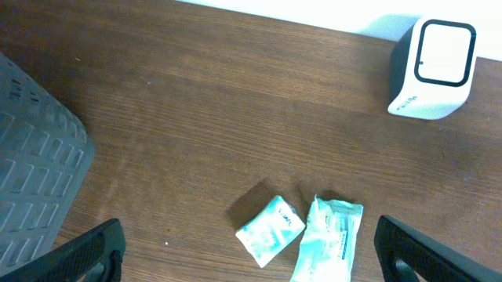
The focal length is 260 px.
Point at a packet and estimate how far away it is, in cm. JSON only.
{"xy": [325, 262], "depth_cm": 30.1}
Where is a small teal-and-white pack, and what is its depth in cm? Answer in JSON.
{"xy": [271, 231], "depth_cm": 31.7}
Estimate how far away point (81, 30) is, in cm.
42.9
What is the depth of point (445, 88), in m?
0.35
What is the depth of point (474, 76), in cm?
43.1
